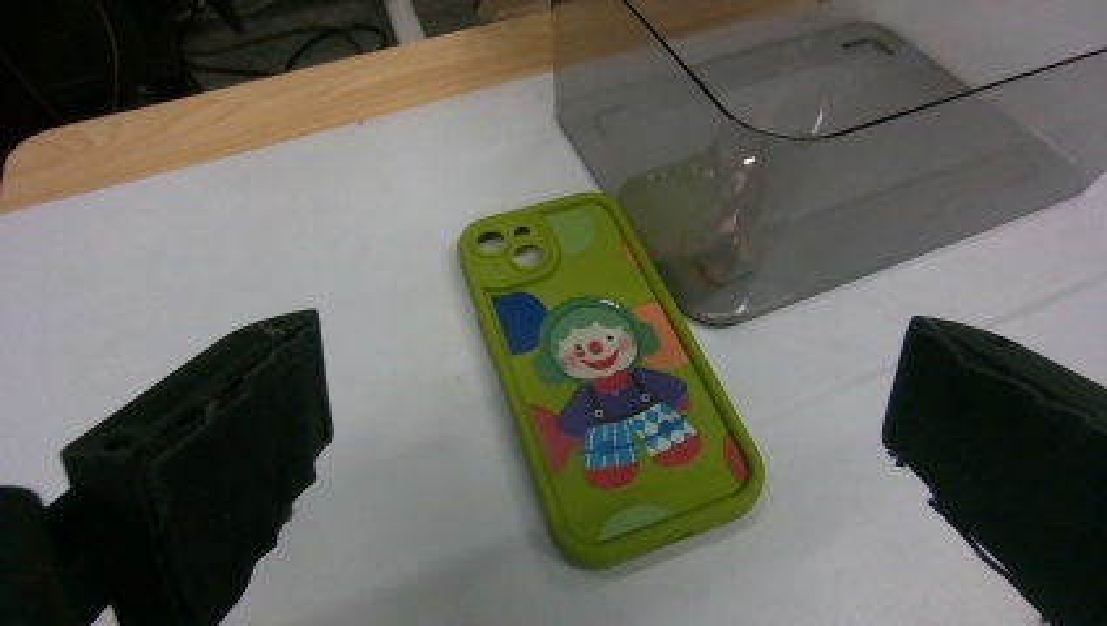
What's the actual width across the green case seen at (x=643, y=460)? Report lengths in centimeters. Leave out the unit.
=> 7.3
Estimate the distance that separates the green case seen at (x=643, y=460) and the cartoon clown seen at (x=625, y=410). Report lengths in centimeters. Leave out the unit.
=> 1.9
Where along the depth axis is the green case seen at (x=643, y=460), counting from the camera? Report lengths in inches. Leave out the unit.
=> 7.6
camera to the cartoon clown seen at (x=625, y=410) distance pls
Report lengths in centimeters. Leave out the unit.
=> 20.4
